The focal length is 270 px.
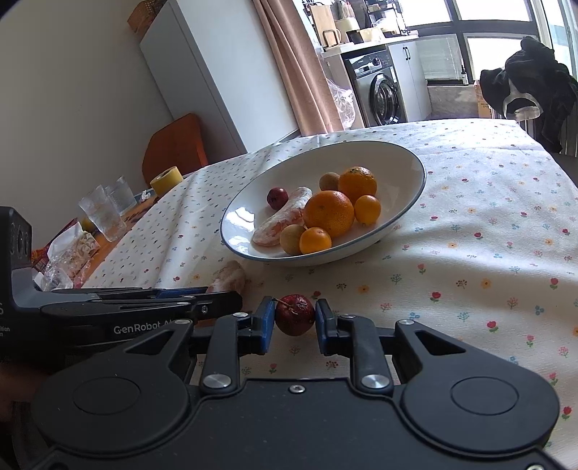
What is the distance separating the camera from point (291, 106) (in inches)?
47.14

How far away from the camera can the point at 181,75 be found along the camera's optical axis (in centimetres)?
98.4

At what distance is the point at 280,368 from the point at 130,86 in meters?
1.573

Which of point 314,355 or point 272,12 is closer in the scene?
point 314,355

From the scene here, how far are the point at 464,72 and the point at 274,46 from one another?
204.6cm

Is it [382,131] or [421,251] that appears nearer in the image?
[421,251]

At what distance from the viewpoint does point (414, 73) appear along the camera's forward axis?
1.952 meters

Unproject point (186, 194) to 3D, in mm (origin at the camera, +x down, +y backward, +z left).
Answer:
(-87, -498, 219)

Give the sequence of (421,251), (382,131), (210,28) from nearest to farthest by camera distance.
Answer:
(421,251) → (382,131) → (210,28)

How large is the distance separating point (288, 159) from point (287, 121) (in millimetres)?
971

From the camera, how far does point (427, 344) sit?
75mm

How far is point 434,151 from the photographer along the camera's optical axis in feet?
1.025

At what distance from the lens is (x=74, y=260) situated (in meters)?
0.469

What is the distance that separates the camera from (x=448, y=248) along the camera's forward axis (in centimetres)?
18.7

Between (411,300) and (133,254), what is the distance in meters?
0.429

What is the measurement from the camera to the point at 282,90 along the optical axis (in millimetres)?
1145

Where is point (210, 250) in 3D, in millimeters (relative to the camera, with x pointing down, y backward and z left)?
(14, -311, 103)

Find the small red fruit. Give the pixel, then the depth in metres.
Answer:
(294, 313), 0.131 metres
